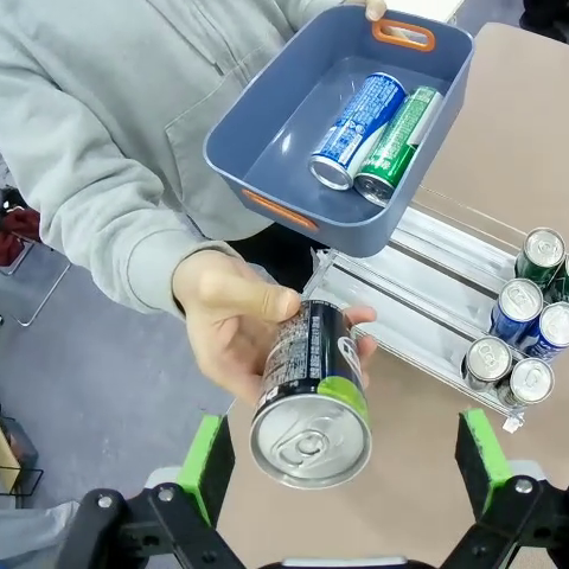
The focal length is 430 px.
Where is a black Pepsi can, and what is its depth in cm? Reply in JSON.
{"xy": [311, 403], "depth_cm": 18.3}
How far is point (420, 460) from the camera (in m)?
0.55
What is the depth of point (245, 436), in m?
0.61
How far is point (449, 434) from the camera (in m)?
0.56
